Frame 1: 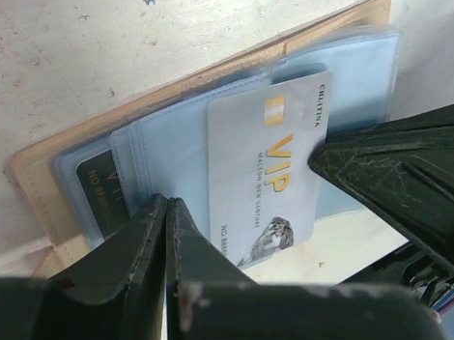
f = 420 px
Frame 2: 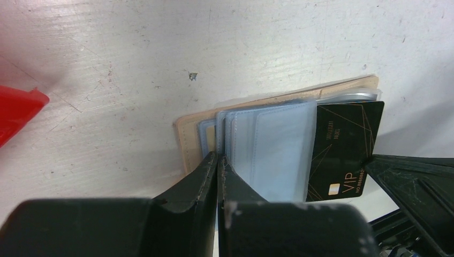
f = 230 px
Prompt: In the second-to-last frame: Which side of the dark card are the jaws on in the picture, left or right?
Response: Right

